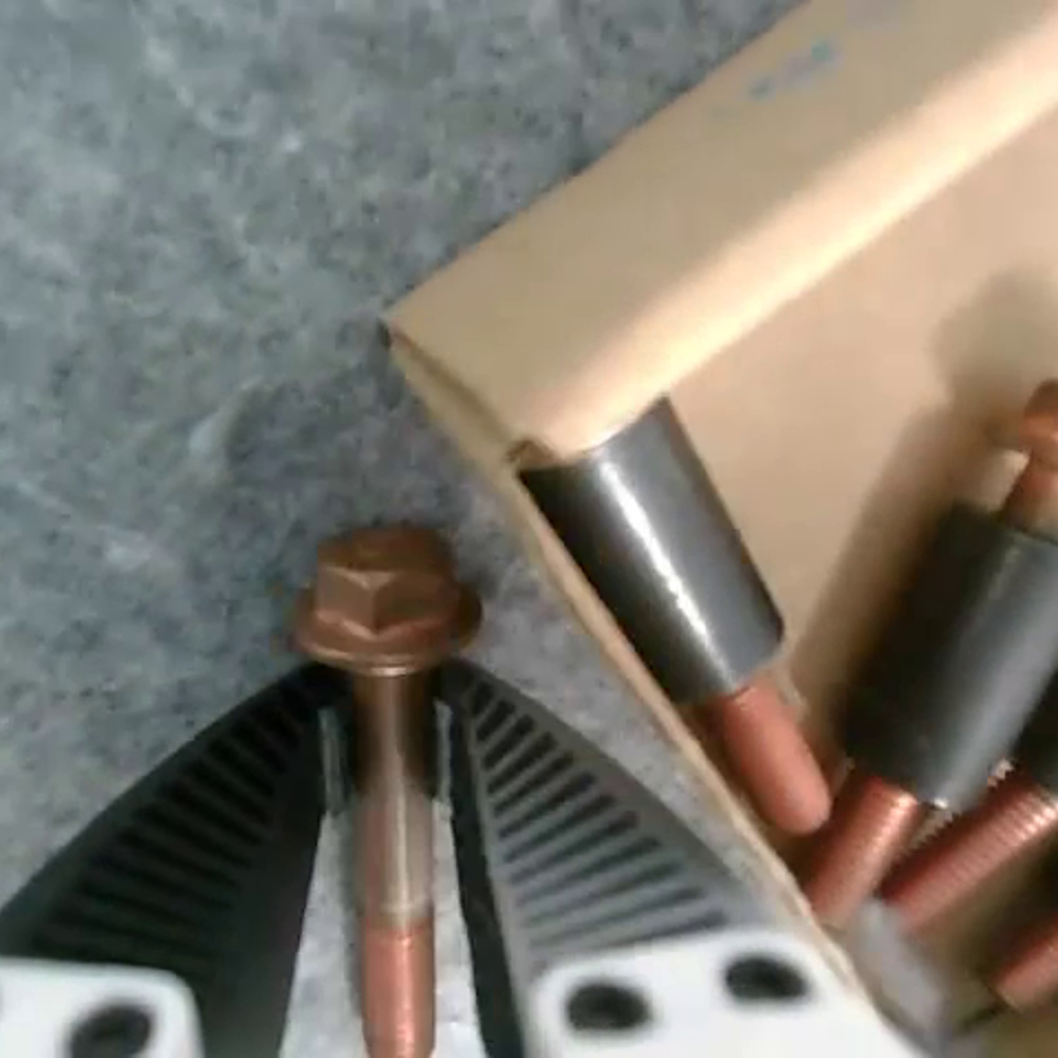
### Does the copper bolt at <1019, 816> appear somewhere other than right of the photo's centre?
no

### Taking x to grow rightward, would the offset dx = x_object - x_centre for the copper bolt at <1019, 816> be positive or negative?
positive

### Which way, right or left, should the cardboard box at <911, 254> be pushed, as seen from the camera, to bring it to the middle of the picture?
left

